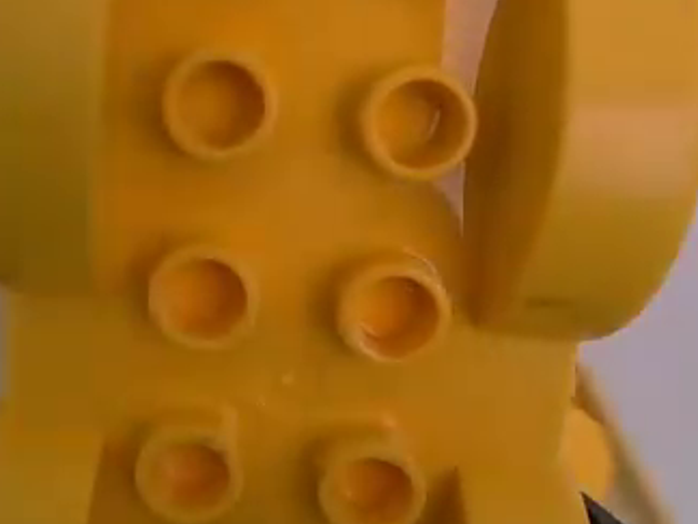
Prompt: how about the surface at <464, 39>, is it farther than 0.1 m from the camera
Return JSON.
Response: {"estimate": false}

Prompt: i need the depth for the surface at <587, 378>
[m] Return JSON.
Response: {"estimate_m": 0.23}

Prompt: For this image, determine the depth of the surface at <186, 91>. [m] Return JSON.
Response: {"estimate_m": 0.07}

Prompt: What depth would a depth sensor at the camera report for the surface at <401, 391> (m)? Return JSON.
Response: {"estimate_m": 0.07}

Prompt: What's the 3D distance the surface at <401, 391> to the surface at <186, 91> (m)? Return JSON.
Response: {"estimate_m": 0.03}

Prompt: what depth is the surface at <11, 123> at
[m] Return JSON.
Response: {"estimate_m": 0.06}

